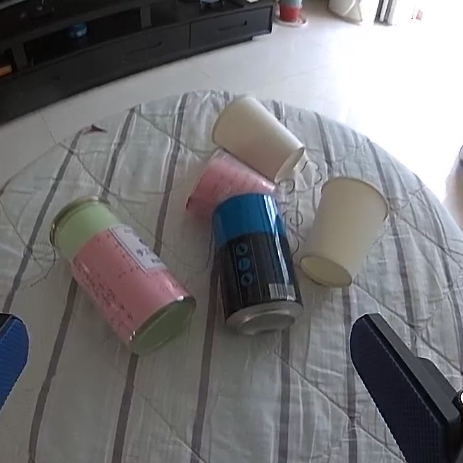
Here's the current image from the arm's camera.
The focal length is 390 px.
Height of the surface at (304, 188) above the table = 0.00 meters.
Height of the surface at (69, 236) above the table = 0.06 meters.
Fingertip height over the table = 0.20 meters.
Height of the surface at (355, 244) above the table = 0.05 meters.
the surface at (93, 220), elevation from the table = 0.06 meters.
